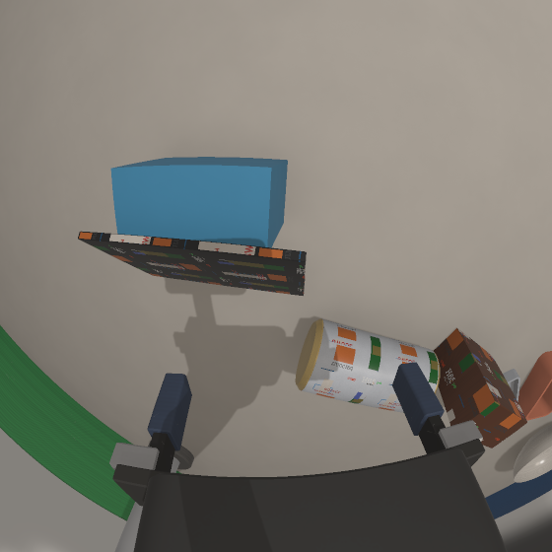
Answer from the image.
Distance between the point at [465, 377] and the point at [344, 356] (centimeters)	11.5
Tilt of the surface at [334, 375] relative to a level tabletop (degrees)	22
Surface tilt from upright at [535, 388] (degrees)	0
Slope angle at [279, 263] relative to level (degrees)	50
